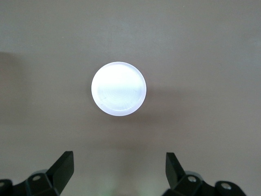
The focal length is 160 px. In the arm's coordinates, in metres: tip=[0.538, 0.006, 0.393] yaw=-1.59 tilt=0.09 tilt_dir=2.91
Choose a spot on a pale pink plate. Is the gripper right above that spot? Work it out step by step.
Pale pink plate: at (118, 88)
Spot straight below the gripper: (129, 93)
Gap right in the picture ≈ -0.035 m
Gap up in the picture ≈ 0.015 m
Picture right, in the arm's axes = (cos(yaw), sin(yaw)) = (cos(-1.59), sin(-1.59)) = (-0.019, -1.000)
Picture up, in the arm's axes = (-sin(yaw), cos(yaw)) = (1.000, -0.019)
Move = gap right × picture right + gap up × picture up = -0.035 × (-0.019, -1.000) + 0.015 × (1.000, -0.019) = (0.016, 0.035) m
Goal = tip + move = (0.538, 0.006) + (0.016, 0.035) = (0.554, 0.041) m
Length of the move = √(0.016² + 0.035²) = 0.038 m
Lined up (within 0.02 m)? 0.038 ≥ 0.02, so no
